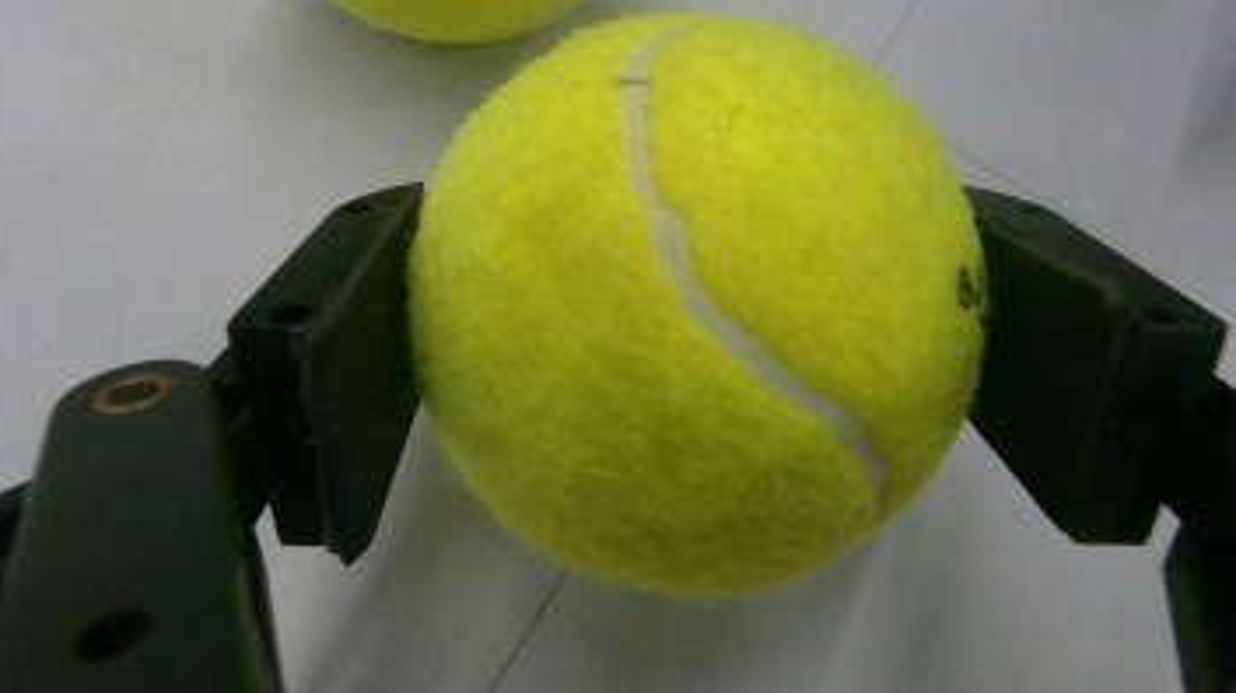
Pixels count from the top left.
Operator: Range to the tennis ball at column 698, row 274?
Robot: It's roughly 71mm from the lens.
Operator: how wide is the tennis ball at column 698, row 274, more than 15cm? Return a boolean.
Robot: false
